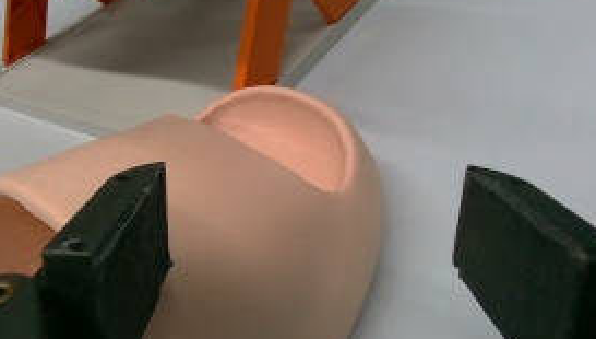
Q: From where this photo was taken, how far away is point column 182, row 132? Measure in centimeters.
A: 15.6
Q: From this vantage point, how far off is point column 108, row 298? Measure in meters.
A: 0.065
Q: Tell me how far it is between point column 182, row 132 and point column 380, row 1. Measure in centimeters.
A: 24.8
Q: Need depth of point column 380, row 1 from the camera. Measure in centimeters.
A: 35.4
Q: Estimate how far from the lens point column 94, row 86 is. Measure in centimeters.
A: 31.3
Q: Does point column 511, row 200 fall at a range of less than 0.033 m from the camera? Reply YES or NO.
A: NO
